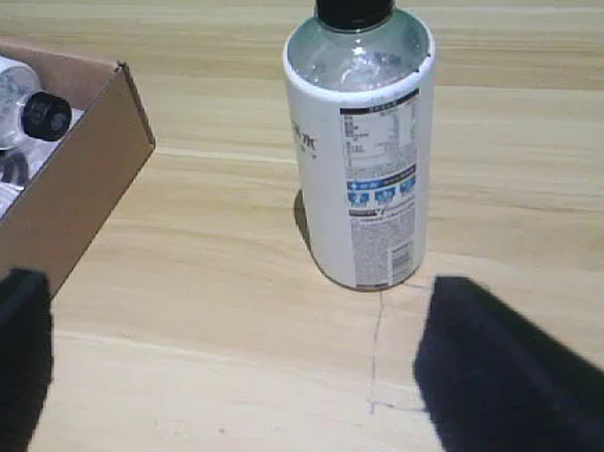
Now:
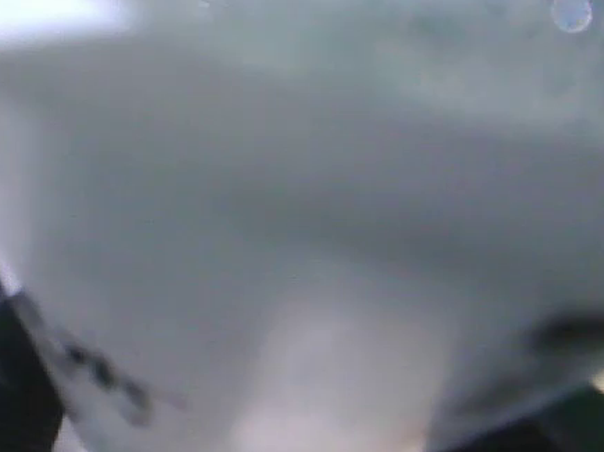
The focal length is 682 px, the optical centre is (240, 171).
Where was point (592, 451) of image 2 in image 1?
on the gripper
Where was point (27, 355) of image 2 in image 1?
on the gripper
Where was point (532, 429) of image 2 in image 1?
on the gripper
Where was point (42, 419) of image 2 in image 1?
on the gripper
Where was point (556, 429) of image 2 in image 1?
on the gripper
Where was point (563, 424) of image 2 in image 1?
on the gripper
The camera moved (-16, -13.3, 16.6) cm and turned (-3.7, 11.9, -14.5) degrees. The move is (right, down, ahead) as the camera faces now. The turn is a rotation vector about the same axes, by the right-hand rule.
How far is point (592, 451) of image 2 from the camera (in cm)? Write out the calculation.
Match in image 1: it moves with the camera, so can't triangulate
Depth by eye ≈ 6.8 cm
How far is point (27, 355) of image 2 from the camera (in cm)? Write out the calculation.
Match in image 1: it moves with the camera, so can't triangulate
Depth by eye ≈ 9.6 cm
